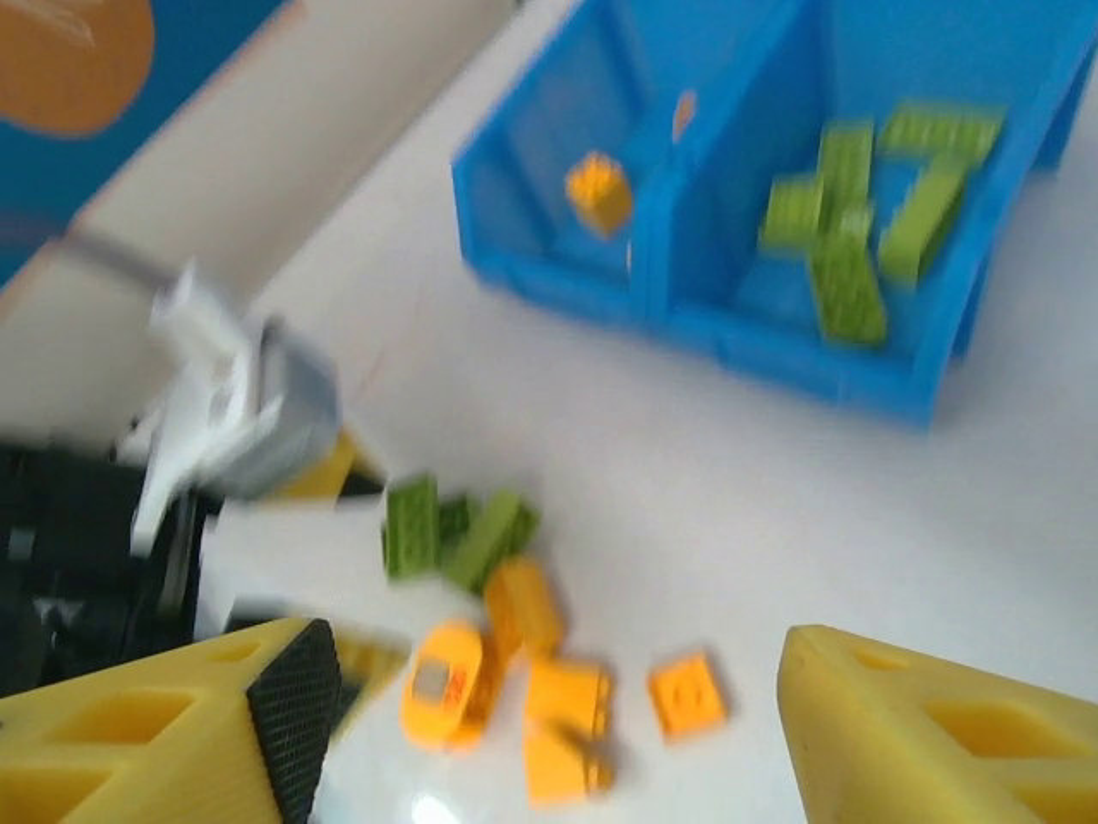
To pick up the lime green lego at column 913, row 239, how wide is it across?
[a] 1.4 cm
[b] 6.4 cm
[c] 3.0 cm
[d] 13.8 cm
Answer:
c
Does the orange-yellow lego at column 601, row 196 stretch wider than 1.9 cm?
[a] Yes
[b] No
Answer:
a
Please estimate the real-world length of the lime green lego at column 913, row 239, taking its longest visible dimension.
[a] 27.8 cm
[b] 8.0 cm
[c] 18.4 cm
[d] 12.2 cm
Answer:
b
